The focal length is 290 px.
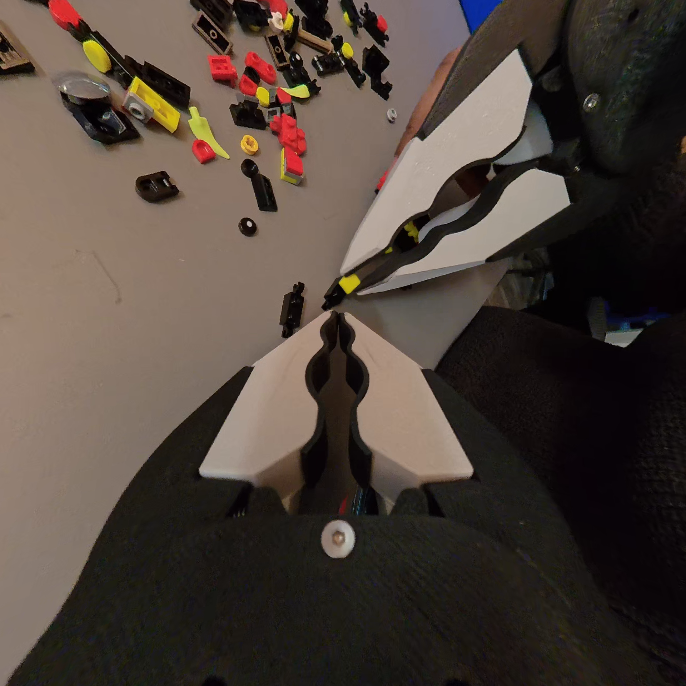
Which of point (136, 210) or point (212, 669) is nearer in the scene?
point (212, 669)

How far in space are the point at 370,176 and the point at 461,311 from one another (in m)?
0.14

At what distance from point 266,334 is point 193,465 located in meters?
0.08

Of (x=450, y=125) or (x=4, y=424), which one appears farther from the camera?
(x=450, y=125)

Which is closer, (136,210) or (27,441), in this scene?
(27,441)

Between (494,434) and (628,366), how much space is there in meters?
0.20

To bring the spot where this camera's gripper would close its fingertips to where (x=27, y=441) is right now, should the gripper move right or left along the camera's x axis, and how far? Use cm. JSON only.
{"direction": "left", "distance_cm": 9.5}

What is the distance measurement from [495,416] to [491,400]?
0.01 metres

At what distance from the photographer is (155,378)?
0.356 ft

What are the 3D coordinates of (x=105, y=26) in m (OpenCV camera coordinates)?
(-0.090, -0.120, 0.109)

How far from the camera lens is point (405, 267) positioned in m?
0.14

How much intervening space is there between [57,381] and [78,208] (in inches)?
2.33

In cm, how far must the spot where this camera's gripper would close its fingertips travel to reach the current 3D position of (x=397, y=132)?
16.8

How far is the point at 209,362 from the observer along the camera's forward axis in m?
0.12

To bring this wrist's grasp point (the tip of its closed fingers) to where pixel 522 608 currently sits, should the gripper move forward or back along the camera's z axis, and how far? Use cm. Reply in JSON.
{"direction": "back", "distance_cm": 11.0}

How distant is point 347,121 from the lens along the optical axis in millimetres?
188

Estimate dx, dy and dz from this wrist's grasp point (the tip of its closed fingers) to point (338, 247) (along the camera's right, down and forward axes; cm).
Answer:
(-0.2, -4.3, 2.0)

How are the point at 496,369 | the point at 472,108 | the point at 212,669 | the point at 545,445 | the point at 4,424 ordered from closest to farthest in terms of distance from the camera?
the point at 212,669 < the point at 4,424 < the point at 472,108 < the point at 545,445 < the point at 496,369

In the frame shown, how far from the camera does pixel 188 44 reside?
5.03 inches

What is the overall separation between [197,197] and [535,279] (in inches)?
63.61

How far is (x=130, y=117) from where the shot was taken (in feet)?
0.36

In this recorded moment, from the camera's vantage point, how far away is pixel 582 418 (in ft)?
0.59

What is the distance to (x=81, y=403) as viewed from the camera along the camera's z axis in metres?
0.10

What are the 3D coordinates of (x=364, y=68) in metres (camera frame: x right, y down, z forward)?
(0.015, -0.192, 0.201)

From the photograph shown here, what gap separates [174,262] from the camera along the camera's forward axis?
0.382 ft

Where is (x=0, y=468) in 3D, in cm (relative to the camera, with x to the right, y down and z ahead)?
(-9.8, 3.6, 8.3)

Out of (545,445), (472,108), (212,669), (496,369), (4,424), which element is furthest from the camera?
(496,369)
